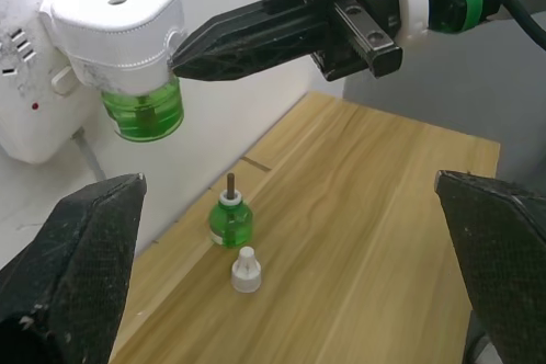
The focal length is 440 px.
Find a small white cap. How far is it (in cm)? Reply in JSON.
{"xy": [247, 270], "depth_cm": 38.2}
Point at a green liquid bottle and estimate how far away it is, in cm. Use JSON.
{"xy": [145, 109], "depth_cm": 22.7}
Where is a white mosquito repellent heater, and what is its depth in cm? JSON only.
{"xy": [114, 15], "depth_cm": 19.7}
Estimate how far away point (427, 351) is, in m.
0.35
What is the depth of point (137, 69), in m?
0.21
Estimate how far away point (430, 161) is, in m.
0.58
